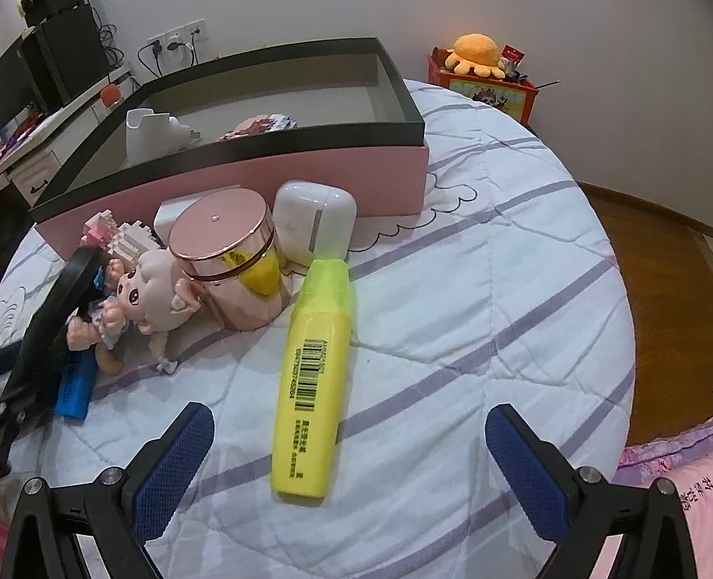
Can you tell how far the yellow highlighter located at (314, 376) is from the camera in centimetres? Just the number.
12.0
How much more remote from the camera is the spot at (317, 120) than the rose-gold jar located at (227, 254) in centimetres? Just the number.
14.4
how far away is the spot at (398, 179) from the camera in this shot
Report lengths in centimetres. Just the number.
16.7
what is distance of the white earbud case located at (314, 228) to the camera
Report lengths in centimetres. Just the number.
15.3
Roughly how far is the rose-gold jar located at (227, 254) from the pink doll located at (153, 296) in the actual scene in centimetres? Just the number.
4.6
